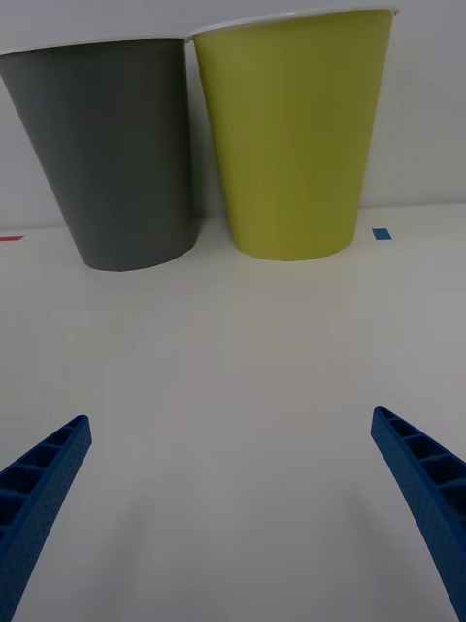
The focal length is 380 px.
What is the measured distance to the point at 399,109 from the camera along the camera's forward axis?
1.624 feet

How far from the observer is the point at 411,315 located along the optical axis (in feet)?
1.09

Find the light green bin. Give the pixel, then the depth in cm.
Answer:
(292, 136), 36.3 cm

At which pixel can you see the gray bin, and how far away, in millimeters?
(120, 155), 386 millimeters

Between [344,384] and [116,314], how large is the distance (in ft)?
0.75

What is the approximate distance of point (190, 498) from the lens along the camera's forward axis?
210mm

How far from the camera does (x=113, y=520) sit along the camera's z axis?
203 mm

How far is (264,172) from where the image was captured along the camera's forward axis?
39.0cm

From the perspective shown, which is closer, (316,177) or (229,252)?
(316,177)

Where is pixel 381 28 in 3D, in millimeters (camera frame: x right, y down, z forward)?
(130, -247, 329)

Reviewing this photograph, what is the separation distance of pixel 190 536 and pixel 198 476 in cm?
3.4

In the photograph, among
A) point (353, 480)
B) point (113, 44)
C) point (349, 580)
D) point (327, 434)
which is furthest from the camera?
point (113, 44)

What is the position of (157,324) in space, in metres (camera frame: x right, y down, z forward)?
(-0.070, 0.012, 0.360)

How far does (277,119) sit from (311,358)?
0.737 ft

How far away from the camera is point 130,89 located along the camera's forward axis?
35.4 centimetres

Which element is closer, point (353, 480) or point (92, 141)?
point (353, 480)

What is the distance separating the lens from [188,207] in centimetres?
48.2

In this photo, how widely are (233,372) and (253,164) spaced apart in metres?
0.22

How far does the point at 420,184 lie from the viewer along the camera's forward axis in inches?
21.58
